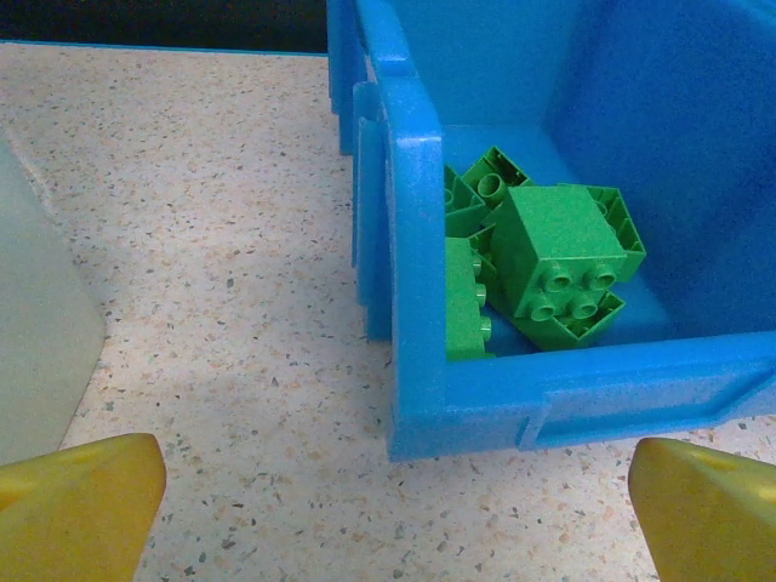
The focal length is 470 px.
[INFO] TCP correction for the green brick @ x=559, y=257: Right by 54 millimetres; up by 12 millimetres.
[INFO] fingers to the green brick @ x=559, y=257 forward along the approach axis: 77 millimetres.
